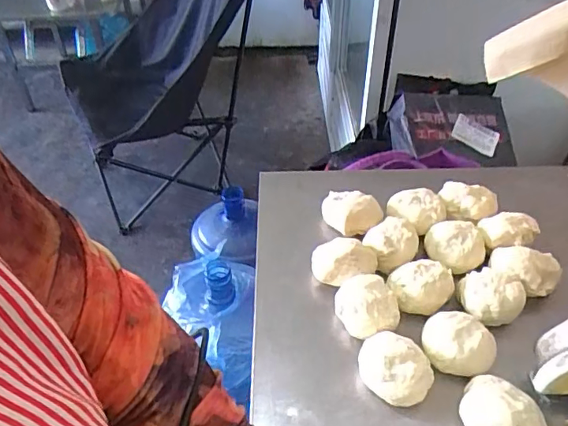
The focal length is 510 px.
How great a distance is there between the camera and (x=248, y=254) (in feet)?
4.081

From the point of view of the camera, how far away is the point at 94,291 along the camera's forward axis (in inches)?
10.64

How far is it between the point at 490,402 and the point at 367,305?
5.66 inches

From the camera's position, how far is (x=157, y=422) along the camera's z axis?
1.003 feet

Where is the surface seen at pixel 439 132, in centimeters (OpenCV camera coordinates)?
(34.7, -18.1, 117.0)

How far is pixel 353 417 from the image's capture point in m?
0.505

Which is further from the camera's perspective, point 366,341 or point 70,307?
point 366,341

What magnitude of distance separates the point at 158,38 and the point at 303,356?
1.505 metres

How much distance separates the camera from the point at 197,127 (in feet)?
5.830

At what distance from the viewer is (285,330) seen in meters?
0.577

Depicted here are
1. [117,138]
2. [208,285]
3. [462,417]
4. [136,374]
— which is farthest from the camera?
[117,138]

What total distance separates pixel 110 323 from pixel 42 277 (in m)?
0.052

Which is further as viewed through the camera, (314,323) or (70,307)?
(314,323)

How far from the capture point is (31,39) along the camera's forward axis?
2.072 metres

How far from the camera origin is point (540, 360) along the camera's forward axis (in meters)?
0.501

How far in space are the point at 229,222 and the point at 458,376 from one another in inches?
32.25

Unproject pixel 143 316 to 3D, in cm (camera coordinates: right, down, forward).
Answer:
(-8.6, 6.3, 30.8)

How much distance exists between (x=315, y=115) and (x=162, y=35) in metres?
0.759

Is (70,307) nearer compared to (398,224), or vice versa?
(70,307)

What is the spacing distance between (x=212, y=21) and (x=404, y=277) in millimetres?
1185

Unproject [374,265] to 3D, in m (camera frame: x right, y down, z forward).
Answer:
(0.105, 0.061, 0.605)

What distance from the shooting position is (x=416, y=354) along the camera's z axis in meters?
0.510

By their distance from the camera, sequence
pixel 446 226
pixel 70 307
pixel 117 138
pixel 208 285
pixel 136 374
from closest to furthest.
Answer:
pixel 70 307
pixel 136 374
pixel 446 226
pixel 208 285
pixel 117 138
